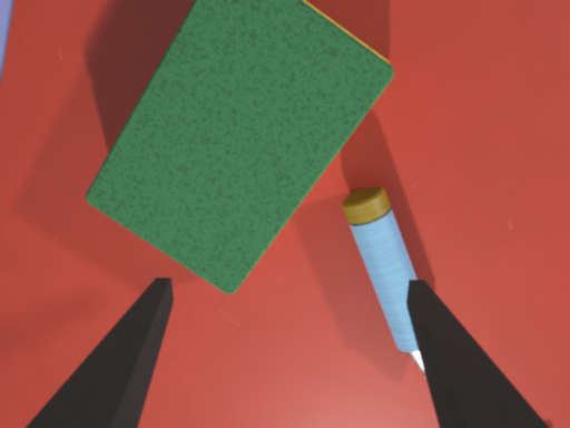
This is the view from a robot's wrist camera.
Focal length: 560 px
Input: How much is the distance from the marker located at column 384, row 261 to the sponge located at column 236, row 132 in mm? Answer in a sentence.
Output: I'd say 78 mm.
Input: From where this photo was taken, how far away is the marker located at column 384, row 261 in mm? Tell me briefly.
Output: Close to 221 mm.
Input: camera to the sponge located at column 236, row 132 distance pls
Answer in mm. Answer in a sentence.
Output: It's 200 mm away.
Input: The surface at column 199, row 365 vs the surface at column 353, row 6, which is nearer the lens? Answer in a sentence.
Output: Pretty sure it's the surface at column 353, row 6.
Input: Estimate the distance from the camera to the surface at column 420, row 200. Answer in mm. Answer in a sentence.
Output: The surface at column 420, row 200 sits about 230 mm away.
